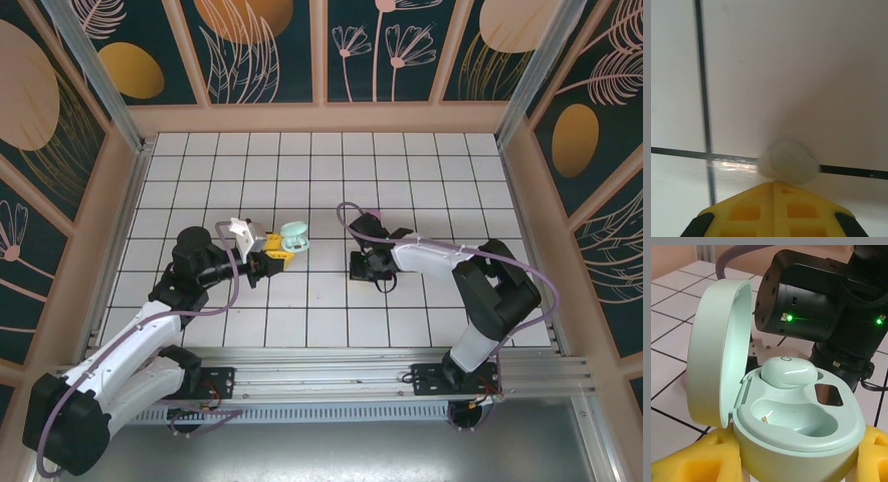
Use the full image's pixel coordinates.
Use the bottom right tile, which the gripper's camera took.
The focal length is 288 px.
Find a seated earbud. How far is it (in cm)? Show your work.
Pixel: (789, 372)
Opposite edges: (760, 373), (817, 373)
Size in the image = 817 - 760 = 57 px
True size: about 2.0 cm
Depth = focal length * true size / size in the image = 288 * 2.0 / 57 = 10.1 cm
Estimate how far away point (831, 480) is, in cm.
7.6
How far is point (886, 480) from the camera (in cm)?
7.4
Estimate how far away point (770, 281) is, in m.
0.24
